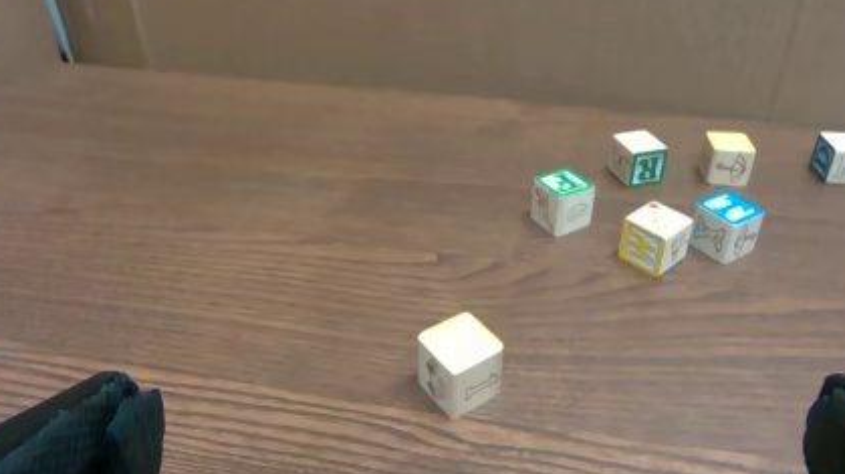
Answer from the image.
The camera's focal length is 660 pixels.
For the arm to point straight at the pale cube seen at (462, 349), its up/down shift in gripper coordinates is 12.6 centimetres down.
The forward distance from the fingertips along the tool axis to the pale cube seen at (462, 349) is 16.1 centimetres.
